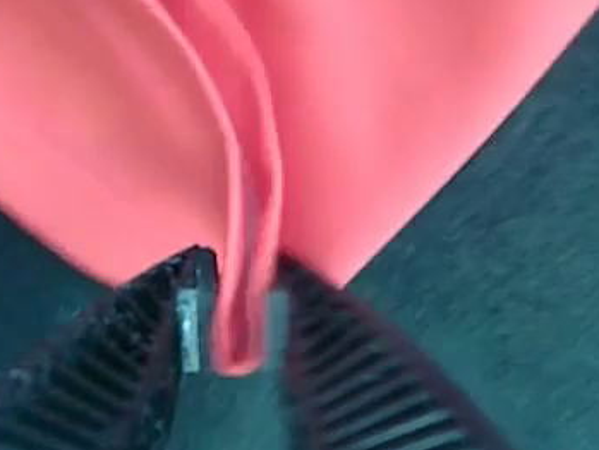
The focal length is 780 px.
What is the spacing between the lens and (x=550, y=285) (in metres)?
0.180

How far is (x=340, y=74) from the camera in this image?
0.460 feet

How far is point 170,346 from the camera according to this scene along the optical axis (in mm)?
110

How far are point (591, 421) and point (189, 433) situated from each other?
98mm

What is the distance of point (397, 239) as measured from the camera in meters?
0.173

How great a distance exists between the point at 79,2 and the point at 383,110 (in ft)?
0.192

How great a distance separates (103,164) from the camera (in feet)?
0.508

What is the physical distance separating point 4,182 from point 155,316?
0.064 m

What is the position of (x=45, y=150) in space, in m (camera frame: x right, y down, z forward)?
(-0.052, -0.015, 0.155)

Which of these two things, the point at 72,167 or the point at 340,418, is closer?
the point at 340,418

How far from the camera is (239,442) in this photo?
0.658ft

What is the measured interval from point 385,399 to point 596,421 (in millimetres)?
123

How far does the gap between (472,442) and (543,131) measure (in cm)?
8.6

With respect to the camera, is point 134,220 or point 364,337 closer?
point 364,337

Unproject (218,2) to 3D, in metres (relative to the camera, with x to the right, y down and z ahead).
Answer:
(-0.014, -0.040, 0.136)

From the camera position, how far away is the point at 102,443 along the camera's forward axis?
0.090 m

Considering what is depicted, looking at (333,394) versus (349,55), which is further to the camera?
(349,55)

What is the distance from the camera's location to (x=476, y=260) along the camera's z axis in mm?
176

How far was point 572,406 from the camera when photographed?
0.198 metres

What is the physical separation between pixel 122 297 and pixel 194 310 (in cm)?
1.2

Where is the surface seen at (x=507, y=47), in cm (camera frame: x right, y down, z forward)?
(3.6, -3.1, 13.8)
